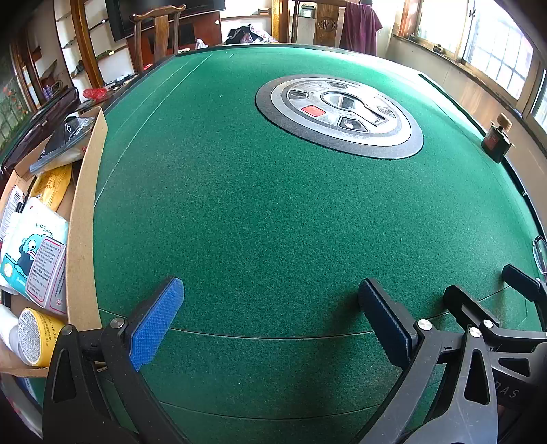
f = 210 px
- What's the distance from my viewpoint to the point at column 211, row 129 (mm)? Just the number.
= 198
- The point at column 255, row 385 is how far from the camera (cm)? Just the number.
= 8.5
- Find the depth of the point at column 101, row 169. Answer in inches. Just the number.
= 6.9
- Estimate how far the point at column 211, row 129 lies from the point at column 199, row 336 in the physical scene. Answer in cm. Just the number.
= 18.9
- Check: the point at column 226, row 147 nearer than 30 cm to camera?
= Yep
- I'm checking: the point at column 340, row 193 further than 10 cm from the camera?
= Yep
